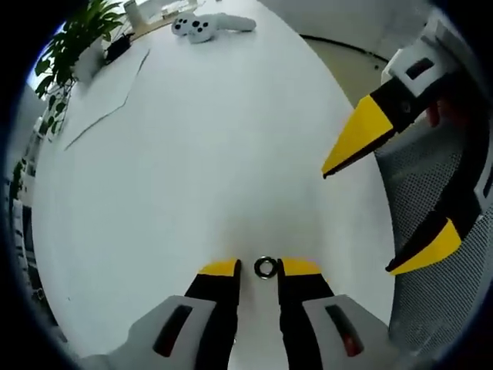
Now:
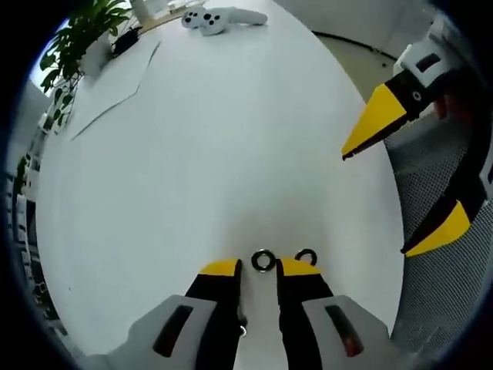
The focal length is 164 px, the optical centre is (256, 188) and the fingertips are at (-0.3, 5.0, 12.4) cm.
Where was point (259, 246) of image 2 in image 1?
[259, 253]
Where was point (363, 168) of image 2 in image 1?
[353, 177]
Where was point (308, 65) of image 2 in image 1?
[296, 72]
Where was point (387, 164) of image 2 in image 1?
[376, 173]
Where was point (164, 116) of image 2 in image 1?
[155, 125]
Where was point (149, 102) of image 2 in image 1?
[139, 111]
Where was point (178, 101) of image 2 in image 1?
[167, 110]
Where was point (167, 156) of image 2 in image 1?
[159, 165]
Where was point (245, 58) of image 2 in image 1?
[234, 66]
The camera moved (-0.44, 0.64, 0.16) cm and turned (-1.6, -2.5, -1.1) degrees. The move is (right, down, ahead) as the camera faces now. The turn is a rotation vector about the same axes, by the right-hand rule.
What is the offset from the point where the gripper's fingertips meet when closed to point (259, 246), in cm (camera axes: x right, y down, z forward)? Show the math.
Same point in image 1: (259, 253)
Lens distortion: small
With the camera's turn undone = (259, 253) rotated by (1.6, 2.5, 1.1) degrees = (265, 248)
Disparity in x = 265 − 259 = 6 px, too small to triangulate
Estimated depth ≈ 12.7 cm
Right of the camera ≈ 0.3 cm
Down from the camera ≈ 4.8 cm
From the fingertips = (right, down, depth) − fingertips = (0.3, 4.8, 12.7) − (-0.3, 5.0, 12.4) = (0.6, -0.2, 0.3) cm
Would the fingertips close on that exact spot? yes
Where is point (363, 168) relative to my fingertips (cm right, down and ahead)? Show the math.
Same point in image 1: (353, 177)
Lens distortion: too large to triangulate
Estimated depth ≈ 13.8 cm
Right of the camera ≈ 10.9 cm
Down from the camera ≈ -2.0 cm
From the fingertips = (right, down, depth) − fingertips = (10.9, -2.0, 13.8) − (-0.3, 5.0, 12.4) = (11.2, -7.0, 1.4) cm
Would the fingertips close on that exact spot? no
